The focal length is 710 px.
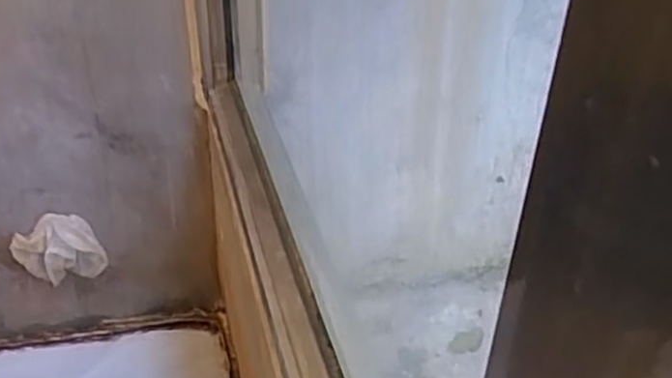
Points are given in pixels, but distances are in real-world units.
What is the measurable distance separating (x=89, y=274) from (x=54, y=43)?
31.5cm

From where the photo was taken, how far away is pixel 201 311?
3.418 ft

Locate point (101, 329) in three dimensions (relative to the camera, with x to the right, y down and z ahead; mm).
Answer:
(-348, 208, 1014)

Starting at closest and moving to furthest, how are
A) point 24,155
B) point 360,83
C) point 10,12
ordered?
point 10,12, point 24,155, point 360,83

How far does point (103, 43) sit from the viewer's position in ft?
2.72

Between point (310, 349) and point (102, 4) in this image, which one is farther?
point (102, 4)

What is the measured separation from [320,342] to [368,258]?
629mm

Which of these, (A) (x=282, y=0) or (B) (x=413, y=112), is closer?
(A) (x=282, y=0)

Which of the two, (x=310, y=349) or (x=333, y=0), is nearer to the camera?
(x=310, y=349)

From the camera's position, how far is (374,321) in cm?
108.1

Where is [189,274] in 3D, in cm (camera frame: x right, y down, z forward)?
(-21.2, 12.4, 101.2)

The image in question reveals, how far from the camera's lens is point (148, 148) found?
0.91m

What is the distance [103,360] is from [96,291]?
9.9cm

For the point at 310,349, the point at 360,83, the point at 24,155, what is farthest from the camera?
the point at 360,83

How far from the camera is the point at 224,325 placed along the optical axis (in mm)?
1040

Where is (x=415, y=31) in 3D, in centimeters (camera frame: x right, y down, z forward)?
(10.1, -20.4, 95.8)

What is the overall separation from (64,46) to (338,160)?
411 millimetres

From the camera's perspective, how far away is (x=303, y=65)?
0.94 metres

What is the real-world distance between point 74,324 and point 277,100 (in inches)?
17.49

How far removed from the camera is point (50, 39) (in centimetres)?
81.2

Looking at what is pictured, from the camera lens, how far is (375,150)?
1040 mm

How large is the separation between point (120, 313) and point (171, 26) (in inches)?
17.09

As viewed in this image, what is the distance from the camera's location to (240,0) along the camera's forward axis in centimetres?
80.9
